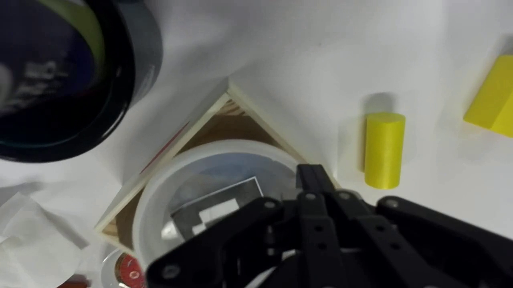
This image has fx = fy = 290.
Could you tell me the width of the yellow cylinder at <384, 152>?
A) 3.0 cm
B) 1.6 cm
A
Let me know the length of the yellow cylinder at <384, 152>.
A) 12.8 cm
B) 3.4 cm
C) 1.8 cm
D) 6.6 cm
D
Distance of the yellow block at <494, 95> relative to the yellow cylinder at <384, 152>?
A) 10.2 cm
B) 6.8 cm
A
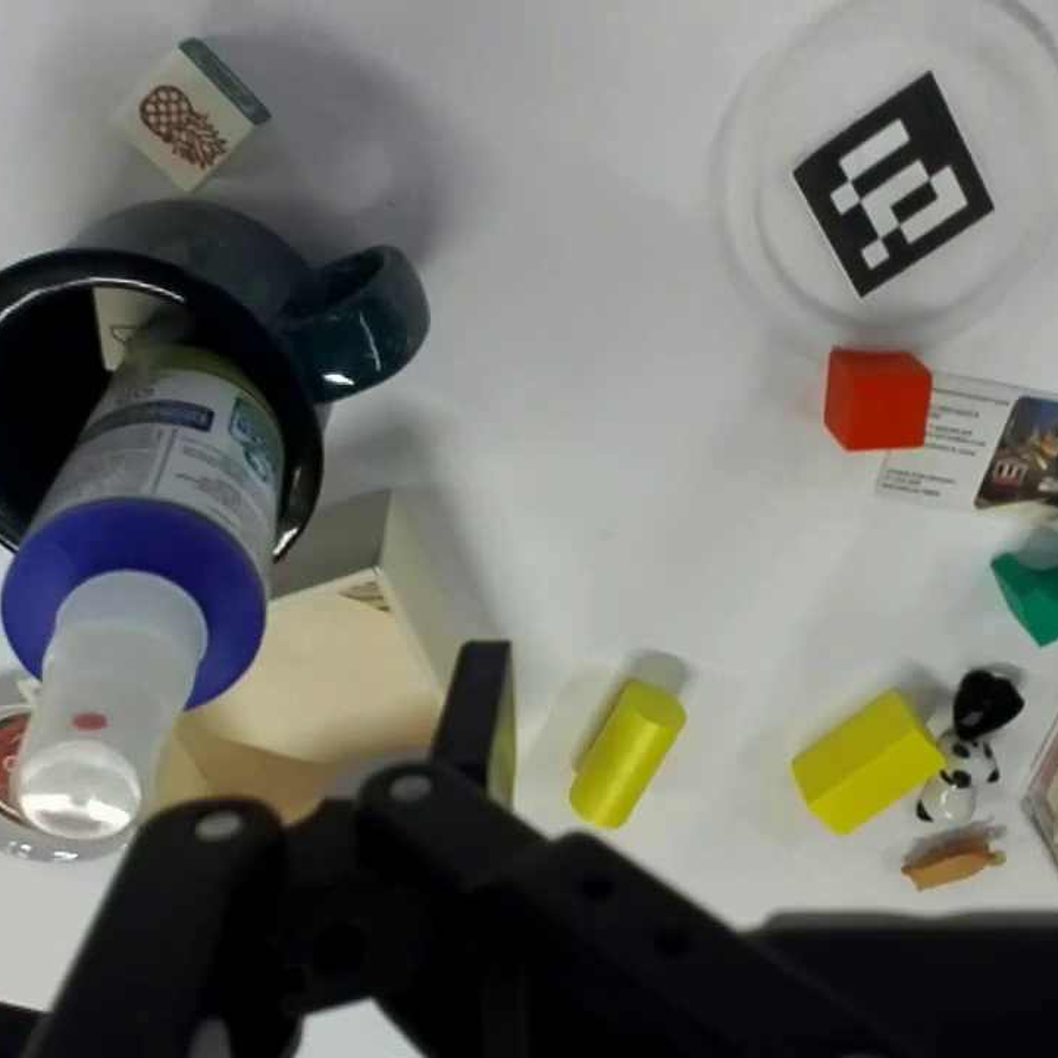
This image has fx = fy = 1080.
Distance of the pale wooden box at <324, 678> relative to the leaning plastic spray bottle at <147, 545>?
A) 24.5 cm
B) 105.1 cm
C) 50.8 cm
A
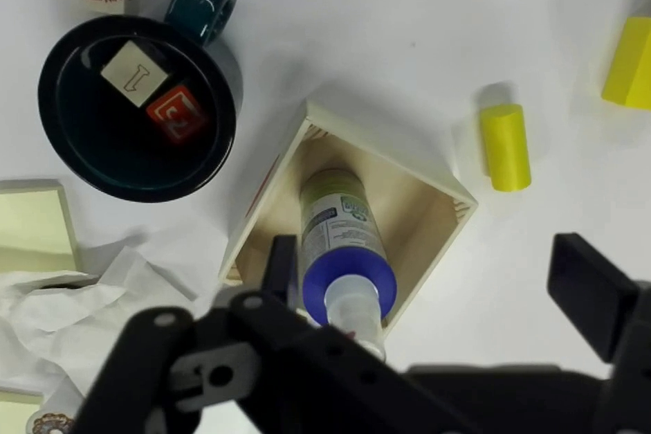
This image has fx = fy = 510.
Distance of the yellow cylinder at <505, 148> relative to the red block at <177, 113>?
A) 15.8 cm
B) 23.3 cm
B
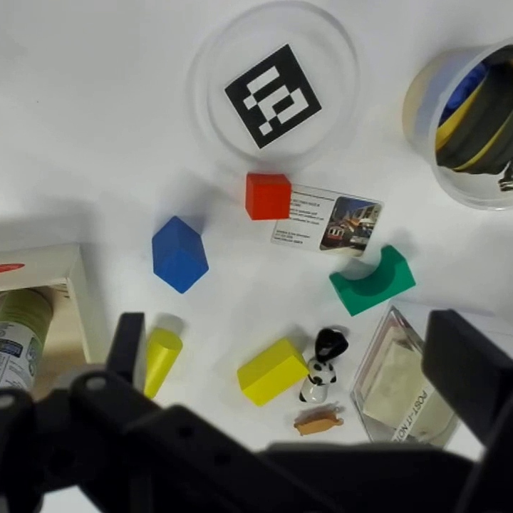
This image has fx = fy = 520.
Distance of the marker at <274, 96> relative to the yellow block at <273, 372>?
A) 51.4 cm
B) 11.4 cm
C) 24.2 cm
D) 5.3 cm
C
